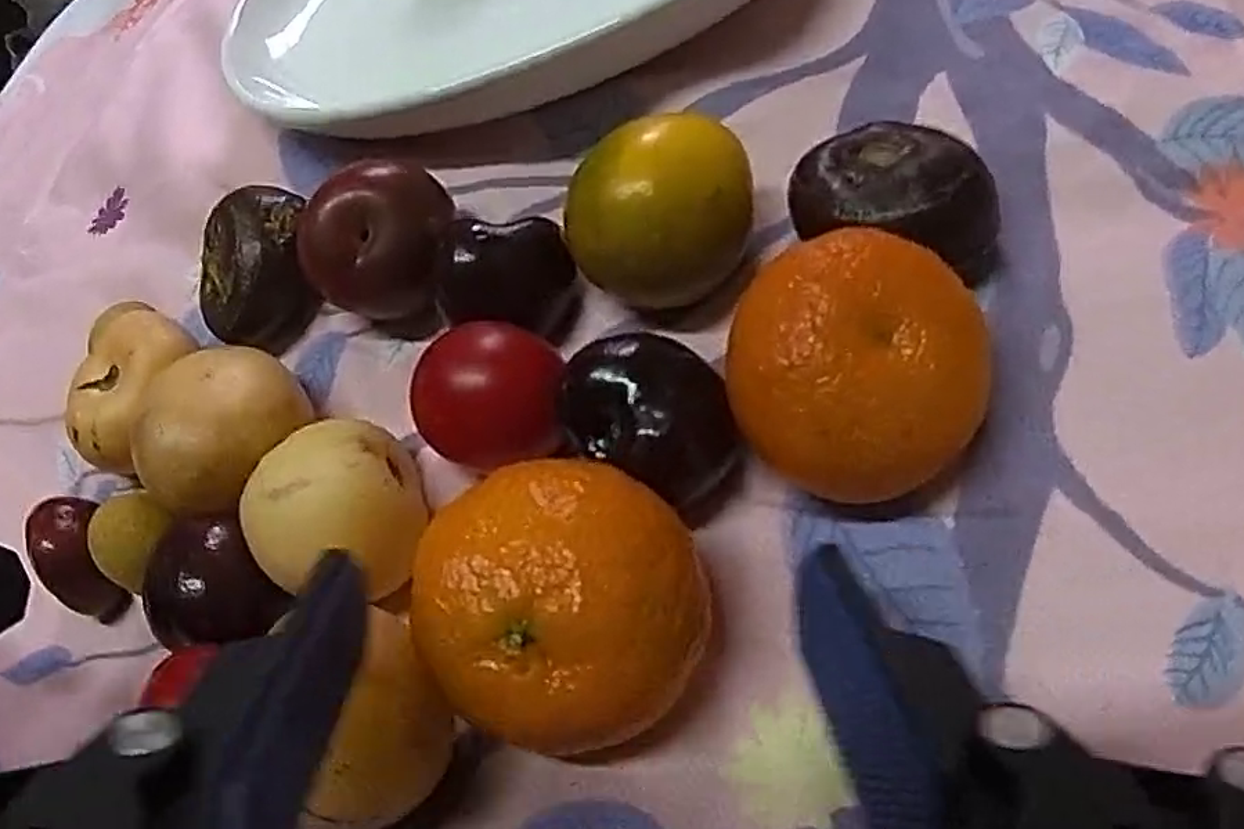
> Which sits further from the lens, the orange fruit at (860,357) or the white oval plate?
the white oval plate
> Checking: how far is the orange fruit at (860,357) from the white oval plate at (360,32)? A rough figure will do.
around 26 centimetres
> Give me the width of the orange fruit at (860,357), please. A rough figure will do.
around 4 centimetres
